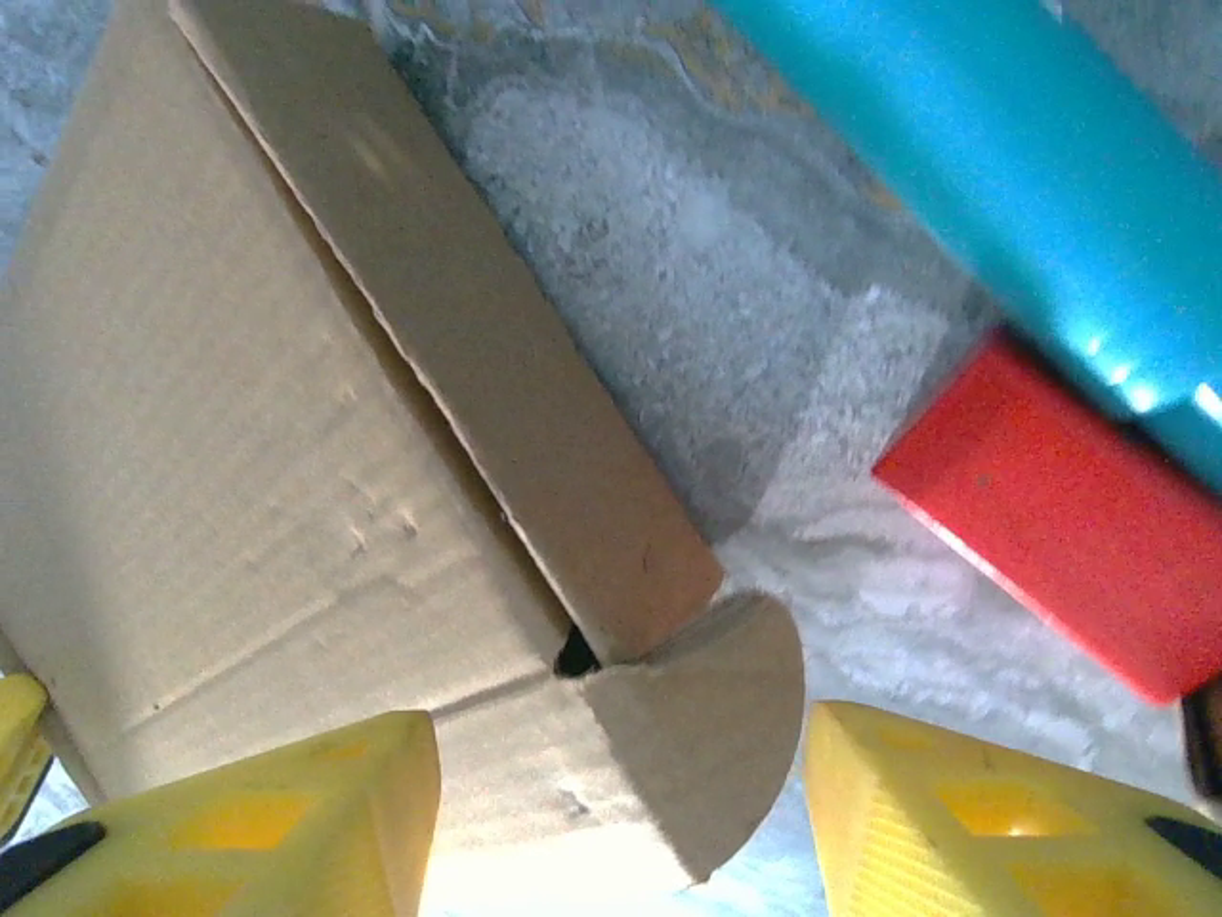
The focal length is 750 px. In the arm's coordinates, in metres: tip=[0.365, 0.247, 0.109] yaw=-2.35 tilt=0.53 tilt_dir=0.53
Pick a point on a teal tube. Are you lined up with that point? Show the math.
Teal tube: at (986, 109)
Where the gripper would land: (818, 504)
Offset right in the picture ~ 0.029 m
Offset up in the picture ~ 0.076 m
Picture right, in the arm's axes = (cos(yaw), sin(yaw)) = (cos(-2.35), sin(-2.35)) = (-0.703, -0.711)
Picture up, in the arm's axes = (-sin(yaw), cos(yaw)) = (0.711, -0.703)
Move = offset right * picture right + offset up * picture up = 0.029 * (-0.703, -0.711) + 0.076 * (0.711, -0.703) = (0.034, -0.074) m
Target = tip + move = (0.365, 0.247) + (0.034, -0.074) = (0.399, 0.173) m
Distance to move = sqrt(0.034**2 + (-0.074)**2) = 0.081 m
Lined up (within 0.02 m)? 0.081 >= 0.02, so no
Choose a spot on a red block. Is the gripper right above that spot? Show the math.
Red block: at (1075, 514)
Where the gripper would land: (818, 504)
Offset right in the picture ~ 0.048 m
Offset up in the picture ~ 0.017 m
Picture right, in the arm's axes = (cos(yaw), sin(yaw)) = (cos(-2.35), sin(-2.35)) = (-0.703, -0.711)
Picture up, in the arm's axes = (-sin(yaw), cos(yaw)) = (0.711, -0.703)
Move = offset right * picture right + offset up * picture up = 0.048 * (-0.703, -0.711) + 0.017 * (0.711, -0.703) = (-0.022, -0.046) m
Target = tip + move = (0.365, 0.247) + (-0.022, -0.046) = (0.343, 0.201) m
Distance to move = sqrt((-0.022)**2 + (-0.046)**2) = 0.051 m
Lined up (within 0.02 m)? 0.051 >= 0.02, so no
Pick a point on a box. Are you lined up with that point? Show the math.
Box: at (325, 482)
Where the gripper would land: (818, 504)
Offset right in the picture ~ -0.089 m
Offset up in the picture ~ 0.010 m
Picture right, in the arm's axes = (cos(yaw), sin(yaw)) = (cos(-2.35), sin(-2.35)) = (-0.703, -0.711)
Picture up, in the arm's axes = (-sin(yaw), cos(yaw)) = (0.711, -0.703)
Move = offset right * picture right + offset up * picture up = -0.089 * (-0.703, -0.711) + 0.010 * (0.711, -0.703) = (0.070, 0.056) m
Target = tip + move = (0.365, 0.247) + (0.070, 0.056) = (0.435, 0.303) m
Distance to move = sqrt(0.070**2 + 0.056**2) = 0.090 m
Lined up (within 0.02 m)? 0.090 >= 0.02, so no
